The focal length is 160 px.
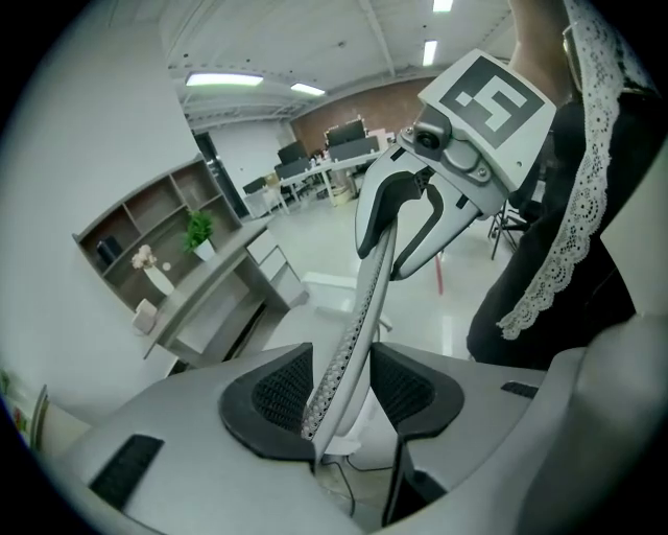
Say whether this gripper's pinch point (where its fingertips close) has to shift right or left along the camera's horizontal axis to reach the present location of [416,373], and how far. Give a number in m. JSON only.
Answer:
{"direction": "right", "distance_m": 0.028}

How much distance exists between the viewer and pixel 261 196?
3.917 meters

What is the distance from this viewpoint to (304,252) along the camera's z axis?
2.004 metres

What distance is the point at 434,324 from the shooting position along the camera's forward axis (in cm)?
83.9

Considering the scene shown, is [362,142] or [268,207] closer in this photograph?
[362,142]

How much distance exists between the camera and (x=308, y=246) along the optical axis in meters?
2.085

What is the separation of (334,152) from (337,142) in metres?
0.168

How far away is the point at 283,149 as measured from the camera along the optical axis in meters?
2.586

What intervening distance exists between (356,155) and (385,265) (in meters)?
2.737

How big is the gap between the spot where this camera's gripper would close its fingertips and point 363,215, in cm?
10.9

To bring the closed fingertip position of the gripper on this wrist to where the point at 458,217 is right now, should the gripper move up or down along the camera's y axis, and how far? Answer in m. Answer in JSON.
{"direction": "up", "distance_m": 0.091}

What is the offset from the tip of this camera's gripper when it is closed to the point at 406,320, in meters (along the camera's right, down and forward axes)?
(0.430, 0.286, 0.817)

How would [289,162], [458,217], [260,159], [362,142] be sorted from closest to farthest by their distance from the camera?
1. [458,217]
2. [362,142]
3. [289,162]
4. [260,159]

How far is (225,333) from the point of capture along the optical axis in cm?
87.2

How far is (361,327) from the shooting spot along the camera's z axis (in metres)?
0.108

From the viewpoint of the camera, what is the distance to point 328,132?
2135 millimetres

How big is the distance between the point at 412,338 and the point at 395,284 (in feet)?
1.425

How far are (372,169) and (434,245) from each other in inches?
3.48

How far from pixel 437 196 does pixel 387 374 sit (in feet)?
0.446

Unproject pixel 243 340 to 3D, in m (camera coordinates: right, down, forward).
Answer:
(-0.721, 0.565, 1.046)

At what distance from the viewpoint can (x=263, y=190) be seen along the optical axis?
10.958ft

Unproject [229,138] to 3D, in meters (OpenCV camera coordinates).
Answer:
(-2.873, -3.411, 2.989)

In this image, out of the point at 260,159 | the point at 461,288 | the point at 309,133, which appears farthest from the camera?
the point at 309,133

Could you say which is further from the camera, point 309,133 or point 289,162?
point 309,133

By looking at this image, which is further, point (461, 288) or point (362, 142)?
point (362, 142)

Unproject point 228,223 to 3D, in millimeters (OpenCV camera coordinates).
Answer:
(-830, -333, 1034)

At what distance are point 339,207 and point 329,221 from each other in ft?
1.770
